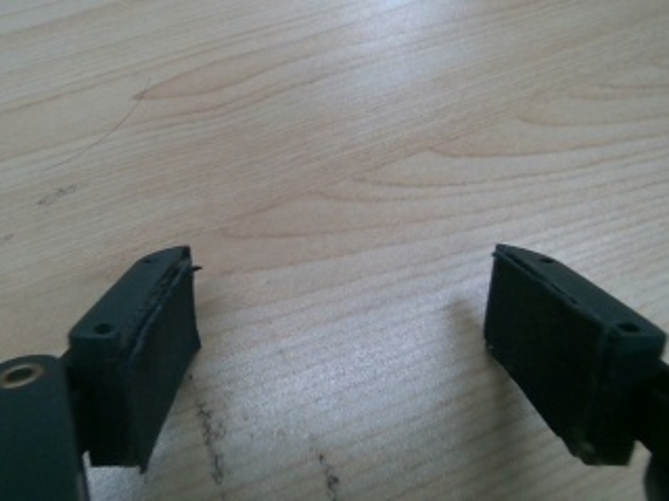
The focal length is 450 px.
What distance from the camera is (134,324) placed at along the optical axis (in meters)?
0.064

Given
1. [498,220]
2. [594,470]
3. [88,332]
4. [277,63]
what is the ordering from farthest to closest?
1. [277,63]
2. [498,220]
3. [594,470]
4. [88,332]

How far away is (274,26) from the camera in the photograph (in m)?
0.153

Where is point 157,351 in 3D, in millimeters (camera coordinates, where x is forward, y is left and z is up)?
(70, 28, -16)

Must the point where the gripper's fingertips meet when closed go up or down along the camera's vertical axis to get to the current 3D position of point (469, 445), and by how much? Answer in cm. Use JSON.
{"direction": "down", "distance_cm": 3.5}

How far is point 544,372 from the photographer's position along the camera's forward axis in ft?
0.257

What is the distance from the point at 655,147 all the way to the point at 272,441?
0.440ft

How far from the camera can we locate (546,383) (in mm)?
78

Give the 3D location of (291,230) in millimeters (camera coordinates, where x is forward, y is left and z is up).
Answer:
(117, 11, 5)

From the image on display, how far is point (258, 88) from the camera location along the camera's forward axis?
139mm

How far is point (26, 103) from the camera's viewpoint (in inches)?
5.13

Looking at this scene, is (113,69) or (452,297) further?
(113,69)

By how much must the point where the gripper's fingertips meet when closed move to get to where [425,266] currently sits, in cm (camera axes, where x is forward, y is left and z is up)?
(0.3, -2.2, 0.3)

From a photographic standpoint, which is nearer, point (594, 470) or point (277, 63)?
point (594, 470)

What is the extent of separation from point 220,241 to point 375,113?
0.061m

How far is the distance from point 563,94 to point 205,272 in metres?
0.121

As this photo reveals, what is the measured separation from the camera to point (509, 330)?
87 millimetres

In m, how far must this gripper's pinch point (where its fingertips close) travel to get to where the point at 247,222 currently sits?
0.027

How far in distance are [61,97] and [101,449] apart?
0.378ft

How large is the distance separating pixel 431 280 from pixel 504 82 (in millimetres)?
75

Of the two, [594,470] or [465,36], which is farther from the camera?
[465,36]

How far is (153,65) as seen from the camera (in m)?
0.141

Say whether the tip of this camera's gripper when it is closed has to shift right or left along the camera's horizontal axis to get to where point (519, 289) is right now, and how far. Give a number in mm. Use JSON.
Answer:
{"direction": "right", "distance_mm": 32}

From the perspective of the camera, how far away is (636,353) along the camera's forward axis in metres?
0.066

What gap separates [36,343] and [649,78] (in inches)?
7.56

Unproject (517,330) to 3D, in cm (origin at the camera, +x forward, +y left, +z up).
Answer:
(8.4, -3.3, -1.4)

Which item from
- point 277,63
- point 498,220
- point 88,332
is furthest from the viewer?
point 277,63
